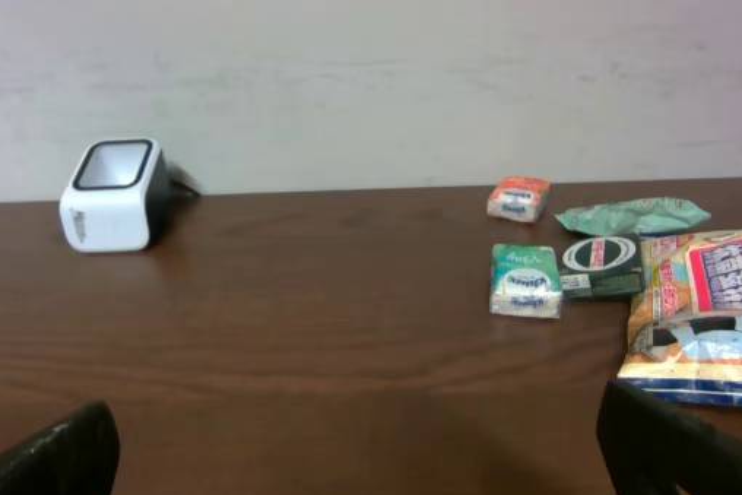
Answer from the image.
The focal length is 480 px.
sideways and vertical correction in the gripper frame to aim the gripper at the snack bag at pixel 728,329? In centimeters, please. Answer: right 24.0 cm, down 9.0 cm
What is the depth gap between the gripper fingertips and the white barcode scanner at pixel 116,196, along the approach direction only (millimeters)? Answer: roughly 380 mm
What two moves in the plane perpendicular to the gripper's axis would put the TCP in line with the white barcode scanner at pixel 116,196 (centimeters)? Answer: left 23.0 cm, down 6.5 cm
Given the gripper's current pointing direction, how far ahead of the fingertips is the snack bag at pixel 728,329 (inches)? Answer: roughly 7.1 in
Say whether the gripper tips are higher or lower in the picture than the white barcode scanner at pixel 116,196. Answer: lower
